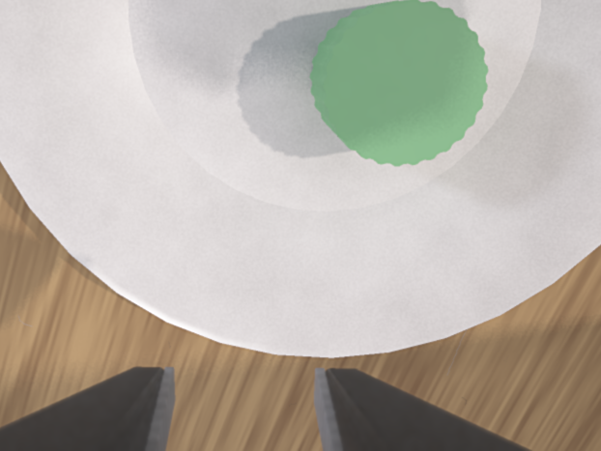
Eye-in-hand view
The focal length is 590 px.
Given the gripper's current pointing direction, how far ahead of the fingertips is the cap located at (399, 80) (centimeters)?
6.8 cm.
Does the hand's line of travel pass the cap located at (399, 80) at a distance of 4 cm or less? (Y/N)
N
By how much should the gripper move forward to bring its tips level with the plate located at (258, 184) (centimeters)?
9.7 cm or so.
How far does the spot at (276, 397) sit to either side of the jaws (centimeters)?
My estimate is 1.2 cm to the right.
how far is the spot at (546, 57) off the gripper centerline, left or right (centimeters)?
Maybe 9.0 cm to the right.
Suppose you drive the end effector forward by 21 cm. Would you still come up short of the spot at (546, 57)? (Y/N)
N
